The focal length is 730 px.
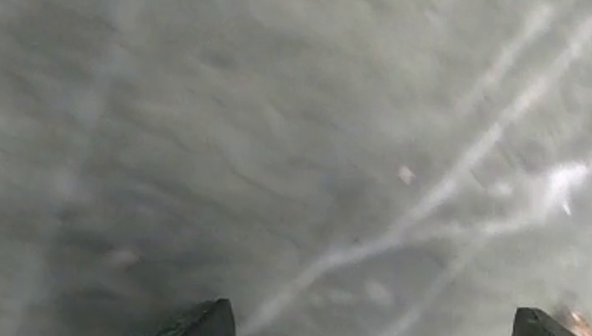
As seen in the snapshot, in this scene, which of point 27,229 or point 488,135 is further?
point 488,135

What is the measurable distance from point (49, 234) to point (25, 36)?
3.5 centimetres

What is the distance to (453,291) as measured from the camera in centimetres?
17.7

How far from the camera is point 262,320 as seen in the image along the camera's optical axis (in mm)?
158

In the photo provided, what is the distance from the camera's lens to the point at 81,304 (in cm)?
14.2

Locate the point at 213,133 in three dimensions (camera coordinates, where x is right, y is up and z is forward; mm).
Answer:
(-15, 6, 143)

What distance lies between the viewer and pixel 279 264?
156 mm

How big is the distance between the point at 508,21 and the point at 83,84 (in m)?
0.090

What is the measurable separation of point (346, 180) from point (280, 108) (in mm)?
22

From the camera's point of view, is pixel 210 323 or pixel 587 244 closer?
pixel 210 323

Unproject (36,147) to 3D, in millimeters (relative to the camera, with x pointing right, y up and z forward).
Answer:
(-44, 3, 132)

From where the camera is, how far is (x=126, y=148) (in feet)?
0.451

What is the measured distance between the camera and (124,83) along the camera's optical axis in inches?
5.28

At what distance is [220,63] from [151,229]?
0.112 feet

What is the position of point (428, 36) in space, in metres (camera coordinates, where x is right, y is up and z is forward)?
(0.028, 0.028, 0.154)

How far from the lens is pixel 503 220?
0.176 meters

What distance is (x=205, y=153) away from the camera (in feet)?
0.469

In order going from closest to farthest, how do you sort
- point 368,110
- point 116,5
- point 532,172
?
point 116,5 → point 368,110 → point 532,172

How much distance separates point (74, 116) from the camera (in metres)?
0.133

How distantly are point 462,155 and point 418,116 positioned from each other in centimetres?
1.6

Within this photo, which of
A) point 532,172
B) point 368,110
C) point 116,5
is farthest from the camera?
point 532,172

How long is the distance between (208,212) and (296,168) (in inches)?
0.78

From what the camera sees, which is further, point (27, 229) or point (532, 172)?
point (532, 172)
